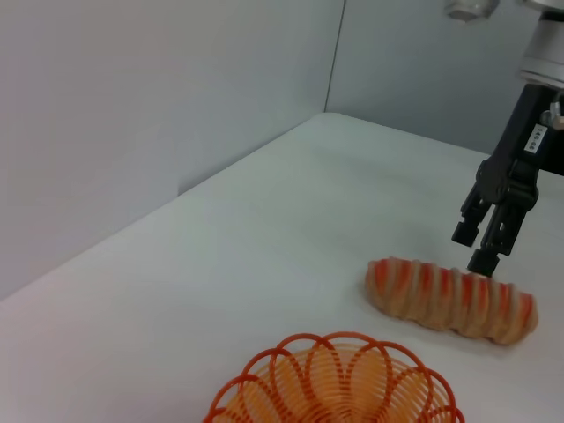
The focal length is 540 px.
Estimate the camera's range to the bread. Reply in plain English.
The depth of the bread is 16.9 inches.
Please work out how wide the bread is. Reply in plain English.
Measured across, the bread comes to 2.0 inches.
